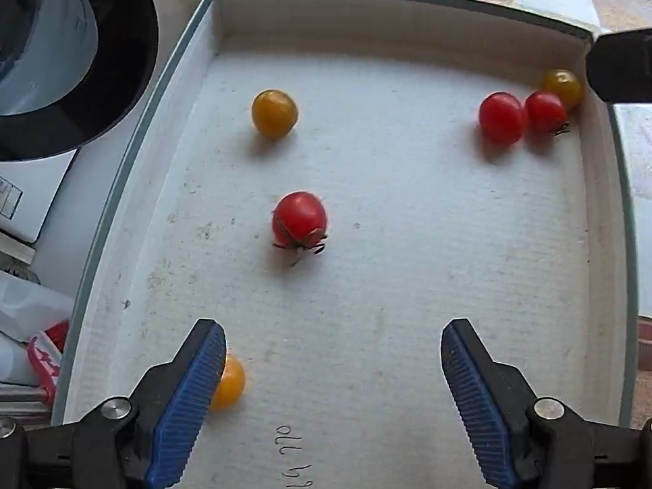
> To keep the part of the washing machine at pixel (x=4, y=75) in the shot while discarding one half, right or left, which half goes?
right
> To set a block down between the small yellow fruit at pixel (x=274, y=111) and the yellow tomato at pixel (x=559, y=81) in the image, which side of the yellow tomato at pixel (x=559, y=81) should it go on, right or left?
left
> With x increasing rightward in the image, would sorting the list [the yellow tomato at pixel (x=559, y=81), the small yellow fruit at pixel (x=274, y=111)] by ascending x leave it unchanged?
no
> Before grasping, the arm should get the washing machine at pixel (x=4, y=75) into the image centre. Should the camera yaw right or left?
left
